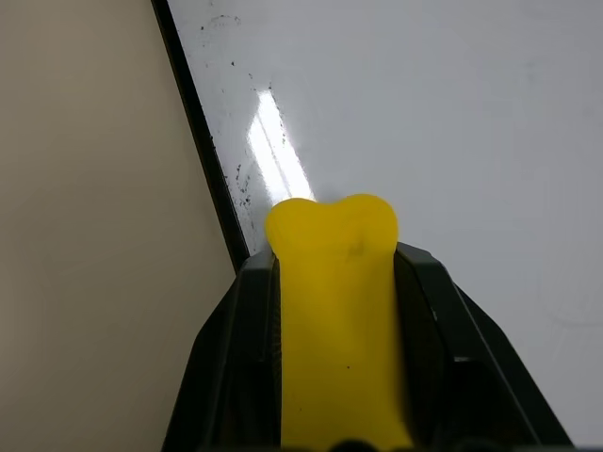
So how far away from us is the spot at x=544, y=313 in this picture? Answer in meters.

Around 0.115 meters.

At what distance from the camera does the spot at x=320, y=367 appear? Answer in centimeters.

It's roughly 7.9 centimeters from the lens.

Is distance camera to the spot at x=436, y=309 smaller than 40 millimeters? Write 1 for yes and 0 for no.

0

